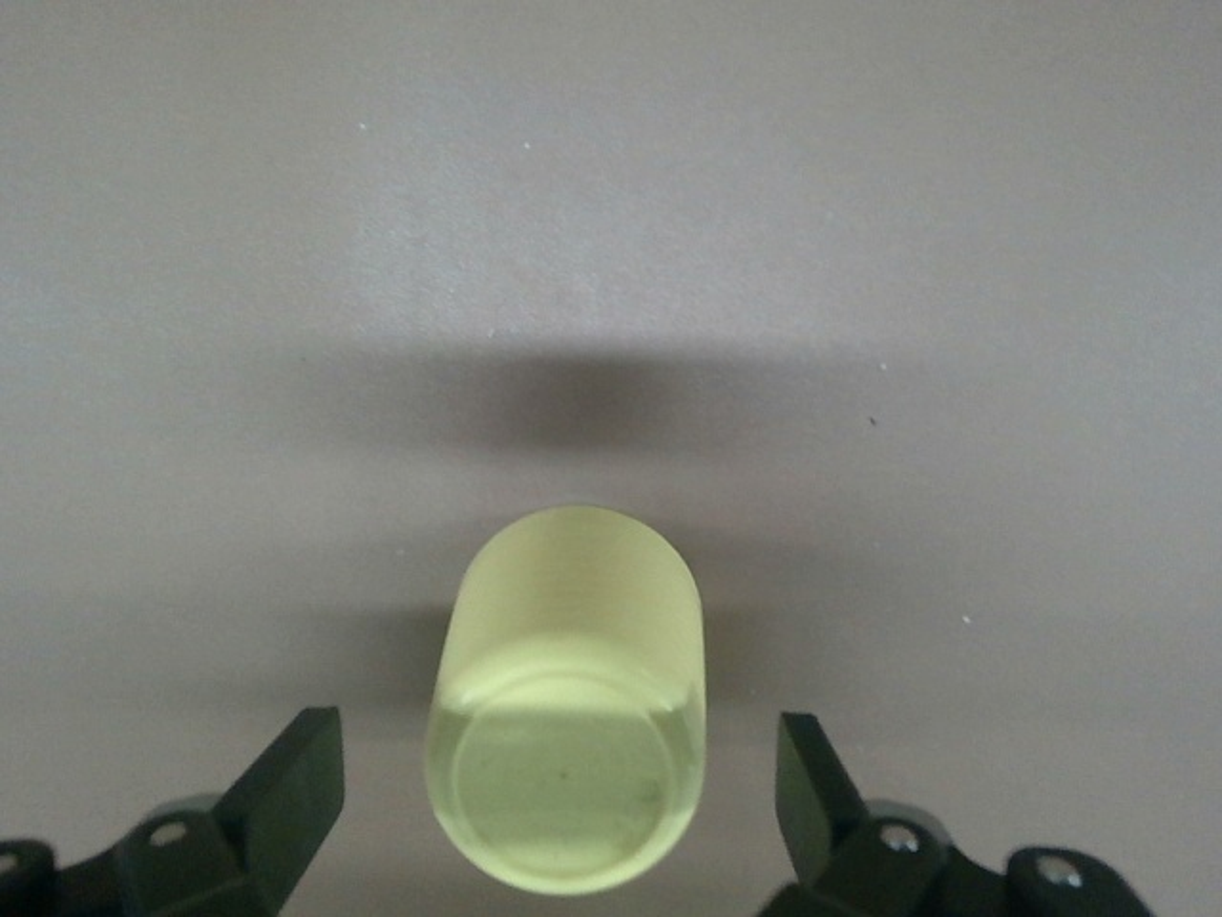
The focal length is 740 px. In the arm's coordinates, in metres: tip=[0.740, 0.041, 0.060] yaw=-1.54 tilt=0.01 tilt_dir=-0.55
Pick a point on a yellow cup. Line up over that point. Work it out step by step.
Yellow cup: at (568, 717)
Spot straight below the gripper: (567, 730)
Offset right in the picture ≈ 0.001 m
Offset up in the picture ≈ 0.013 m
Picture right, in the arm's axes = (cos(yaw), sin(yaw)) = (cos(-1.54), sin(-1.54)) = (0.031, -1.000)
Picture up, in the arm's axes = (-sin(yaw), cos(yaw)) = (1.000, 0.031)
Move = offset right × picture right + offset up × picture up = 0.001 × (0.031, -1.000) + 0.013 × (1.000, 0.031) = (0.013, -0.001) m
Goal = tip + move = (0.740, 0.041) + (0.013, -0.001) = (0.753, 0.040) m
Distance to move = √(0.013² + (-0.001)²) = 0.013 m
Lined up before moving (within 0.02 m)? 0.013 < 0.02, so yes
